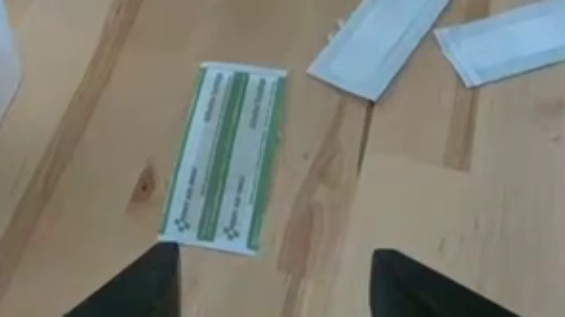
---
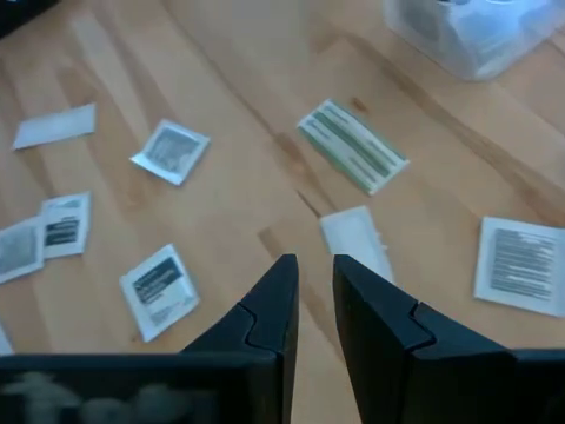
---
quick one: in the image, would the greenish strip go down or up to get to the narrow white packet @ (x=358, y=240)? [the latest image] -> down
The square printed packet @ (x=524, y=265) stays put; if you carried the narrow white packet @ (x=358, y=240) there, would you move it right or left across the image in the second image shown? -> right
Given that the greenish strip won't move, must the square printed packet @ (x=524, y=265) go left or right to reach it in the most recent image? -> left
